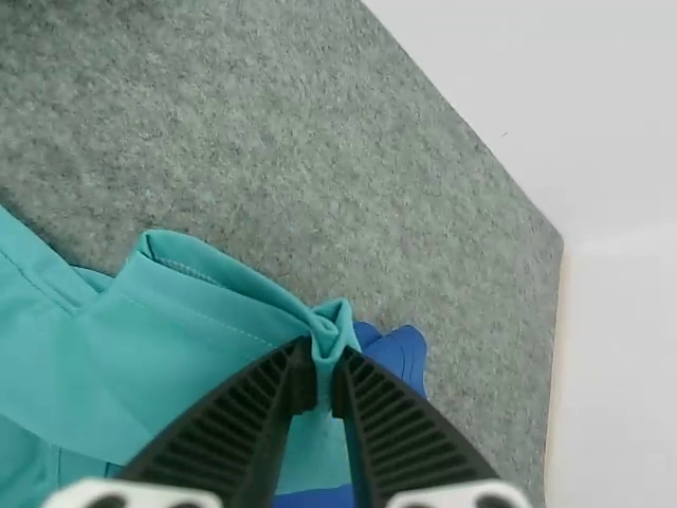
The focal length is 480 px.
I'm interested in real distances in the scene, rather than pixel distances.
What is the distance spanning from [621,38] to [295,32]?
25.6cm

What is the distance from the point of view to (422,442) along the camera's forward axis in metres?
0.09

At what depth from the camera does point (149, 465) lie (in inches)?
3.16

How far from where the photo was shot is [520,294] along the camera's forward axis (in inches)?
18.85

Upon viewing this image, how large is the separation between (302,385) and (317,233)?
192mm

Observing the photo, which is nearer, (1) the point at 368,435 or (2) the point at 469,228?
(1) the point at 368,435

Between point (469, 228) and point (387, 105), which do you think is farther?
point (469, 228)

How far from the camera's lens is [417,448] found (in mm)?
87

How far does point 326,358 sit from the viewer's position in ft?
0.42

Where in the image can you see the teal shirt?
(191, 339)

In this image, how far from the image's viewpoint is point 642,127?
1.416 feet

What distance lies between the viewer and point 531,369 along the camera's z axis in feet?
1.54

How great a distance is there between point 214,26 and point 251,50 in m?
0.03

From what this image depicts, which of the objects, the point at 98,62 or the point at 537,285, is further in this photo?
the point at 537,285

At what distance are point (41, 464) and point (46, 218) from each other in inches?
3.93

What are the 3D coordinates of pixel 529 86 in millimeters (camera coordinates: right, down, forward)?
(165, -154, 437)

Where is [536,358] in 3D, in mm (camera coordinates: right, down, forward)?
(189, 104, 480)

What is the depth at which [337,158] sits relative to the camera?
33.1 centimetres
